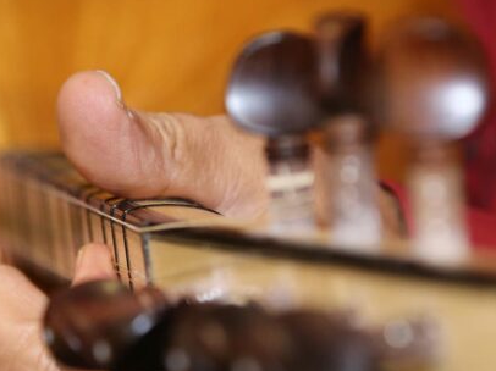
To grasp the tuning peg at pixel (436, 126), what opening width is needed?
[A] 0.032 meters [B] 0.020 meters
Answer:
B
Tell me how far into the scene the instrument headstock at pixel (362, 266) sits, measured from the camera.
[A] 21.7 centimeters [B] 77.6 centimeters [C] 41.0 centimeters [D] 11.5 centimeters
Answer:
C
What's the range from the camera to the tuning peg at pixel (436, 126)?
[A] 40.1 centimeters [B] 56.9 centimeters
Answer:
A
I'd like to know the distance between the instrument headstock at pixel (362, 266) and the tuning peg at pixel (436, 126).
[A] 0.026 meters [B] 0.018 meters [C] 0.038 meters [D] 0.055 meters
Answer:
C
